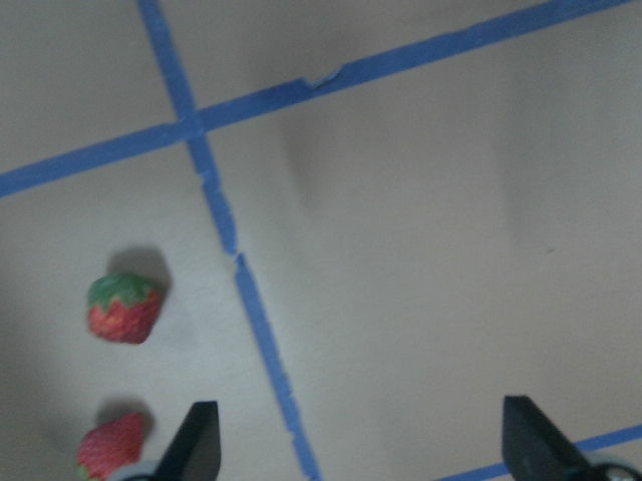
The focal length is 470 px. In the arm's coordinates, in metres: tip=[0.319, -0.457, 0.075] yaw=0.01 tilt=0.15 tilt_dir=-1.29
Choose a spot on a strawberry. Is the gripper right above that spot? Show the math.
Strawberry: pixel (123, 300)
Where the gripper would land: (340, 316)
Gap right in the picture ≈ -0.097 m
Gap up in the picture ≈ 0.023 m
Picture right, in the arm's axes = (cos(yaw), sin(yaw)) = (cos(0.01), sin(0.01)) = (1.000, 0.010)
Picture up, in the arm's axes = (-sin(yaw), cos(yaw)) = (-0.010, 1.000)
Move = gap right × picture right + gap up × picture up = -0.097 × (1.000, 0.010) + 0.023 × (-0.010, 1.000) = (-0.097, 0.022) m
New position = tip + move = (0.319, -0.457) + (-0.097, 0.022) = (0.222, -0.435) m
Distance to move = √((-0.097)² + 0.022²) = 0.099 m
Lined up (within 0.02 m)? 0.099 ≥ 0.02, so no
